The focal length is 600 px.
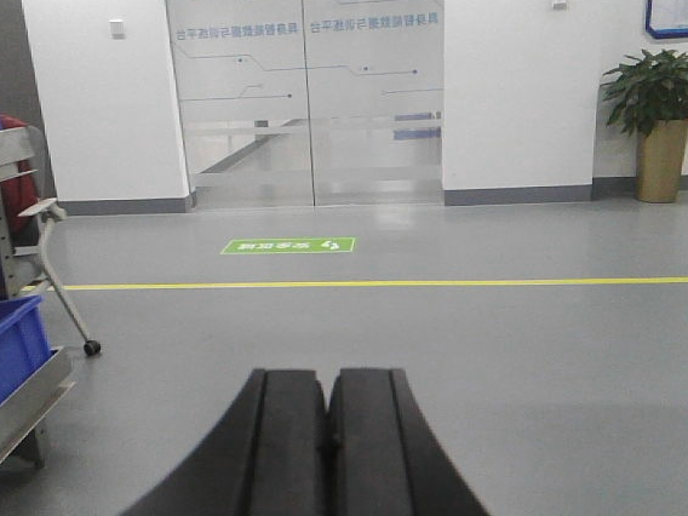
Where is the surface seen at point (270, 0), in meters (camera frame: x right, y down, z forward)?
(-0.462, -1.626, 3.710)

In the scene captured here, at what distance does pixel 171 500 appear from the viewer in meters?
0.083

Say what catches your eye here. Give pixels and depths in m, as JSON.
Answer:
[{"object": "green floor sign", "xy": [287, 246], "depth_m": 3.305}, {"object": "metal rack", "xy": [11, 414], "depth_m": 1.232}, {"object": "potted plant", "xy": [661, 112], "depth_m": 3.589}]

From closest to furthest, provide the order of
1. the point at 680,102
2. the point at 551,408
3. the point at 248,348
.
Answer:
the point at 551,408 < the point at 248,348 < the point at 680,102

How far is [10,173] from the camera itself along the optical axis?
4.151 feet

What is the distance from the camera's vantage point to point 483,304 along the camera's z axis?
2447mm

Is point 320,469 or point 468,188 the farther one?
point 468,188

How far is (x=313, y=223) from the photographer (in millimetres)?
3717

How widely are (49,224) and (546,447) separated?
1685mm

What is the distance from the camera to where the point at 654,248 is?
2979 millimetres

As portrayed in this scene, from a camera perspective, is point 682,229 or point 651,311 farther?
point 682,229

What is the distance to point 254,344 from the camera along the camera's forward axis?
7.188ft

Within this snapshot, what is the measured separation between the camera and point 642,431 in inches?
64.31

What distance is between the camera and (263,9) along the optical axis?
3.729 m

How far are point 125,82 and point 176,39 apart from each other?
1.455 feet

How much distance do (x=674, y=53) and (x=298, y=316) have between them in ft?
9.772

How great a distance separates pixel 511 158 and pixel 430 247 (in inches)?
43.51

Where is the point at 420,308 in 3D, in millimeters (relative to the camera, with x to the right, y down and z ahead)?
(310, 203, 2435)
